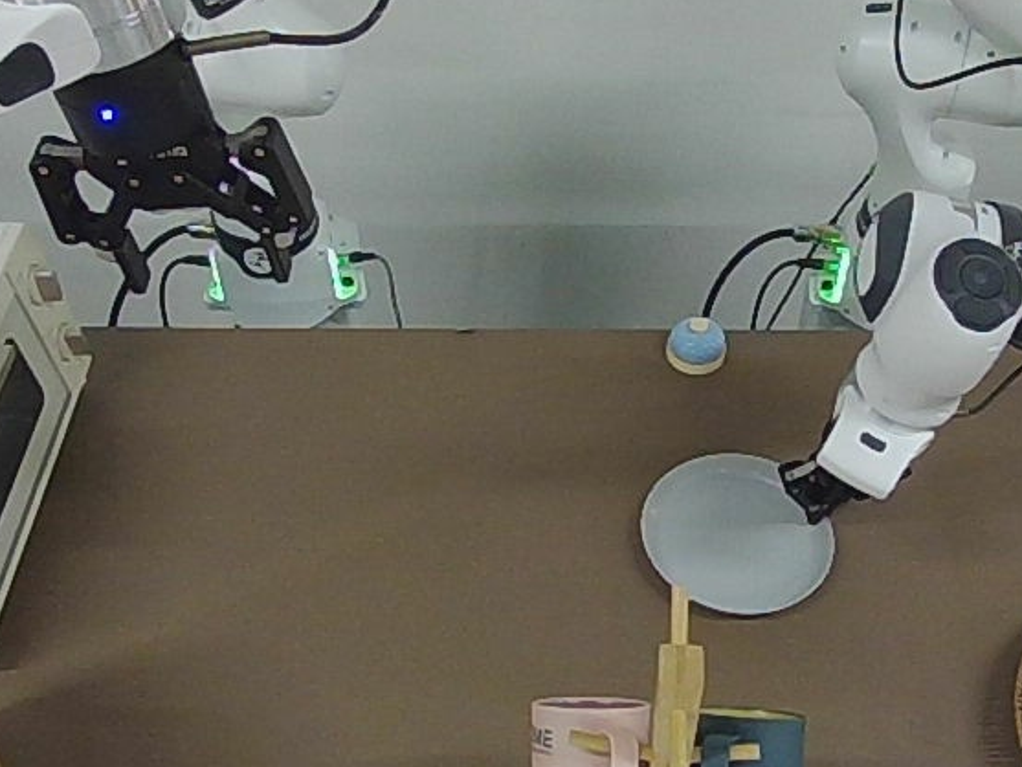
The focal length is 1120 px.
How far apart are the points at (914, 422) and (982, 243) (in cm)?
14.7
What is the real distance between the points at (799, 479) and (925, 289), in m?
0.250
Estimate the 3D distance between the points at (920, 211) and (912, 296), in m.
0.089
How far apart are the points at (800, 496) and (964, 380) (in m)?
0.227
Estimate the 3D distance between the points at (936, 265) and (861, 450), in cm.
16.0
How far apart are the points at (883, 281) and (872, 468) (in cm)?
14.5
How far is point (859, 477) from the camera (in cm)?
89.2
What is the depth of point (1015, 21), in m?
0.830
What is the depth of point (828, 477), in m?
1.007
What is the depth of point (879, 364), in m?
0.867
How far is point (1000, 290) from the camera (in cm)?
79.3
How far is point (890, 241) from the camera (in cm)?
85.9
